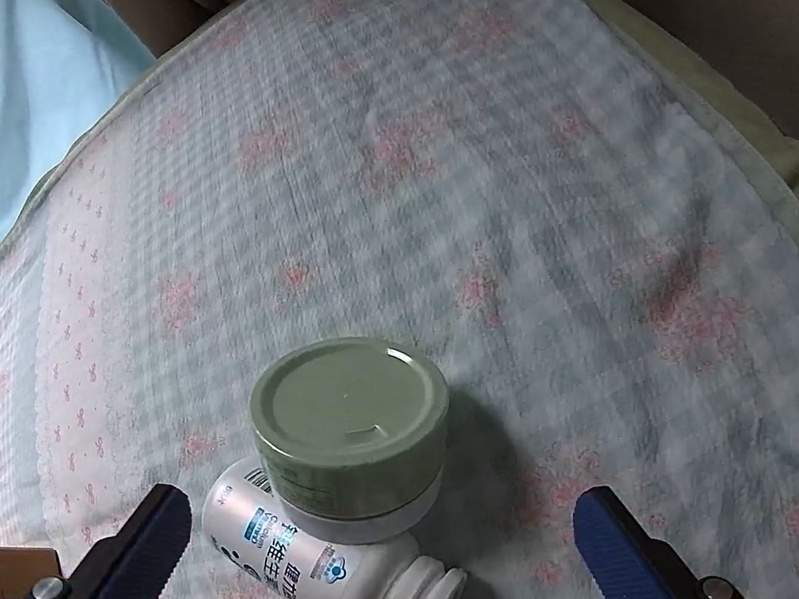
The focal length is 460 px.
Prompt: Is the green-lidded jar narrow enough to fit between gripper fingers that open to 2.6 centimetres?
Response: no

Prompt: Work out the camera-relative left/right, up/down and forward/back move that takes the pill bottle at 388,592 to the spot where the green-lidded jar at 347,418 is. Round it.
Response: 1 centimetre to the left; 6 centimetres up; 0 centimetres back

